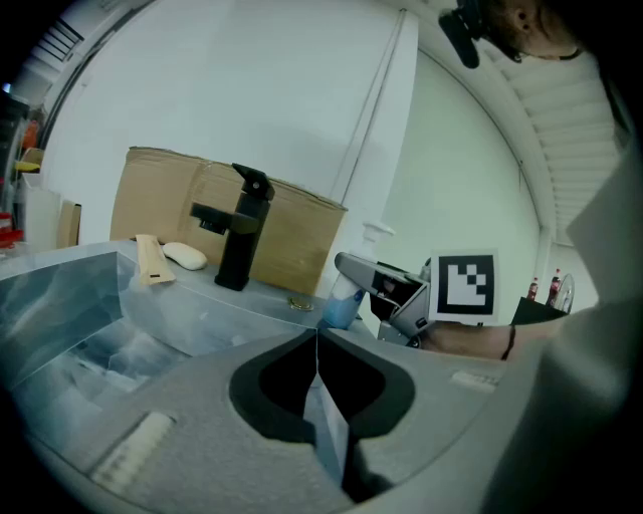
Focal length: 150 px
The picture puts the point at (x=342, y=156) at a depth of 0.317 metres.
The picture puts the point at (x=341, y=216) at a depth of 0.304 metres.
Of the point at (x=453, y=303) and the point at (x=289, y=122), the more distant from the viewpoint is the point at (x=289, y=122).
The depth gap between the point at (x=417, y=296) and the farther point at (x=330, y=318) is 0.093 metres.
The distance from the camera to the point at (x=431, y=348) is 0.133 metres.
The straight-line distance between the point at (x=289, y=122) and the point at (x=342, y=156) is 0.149 metres.
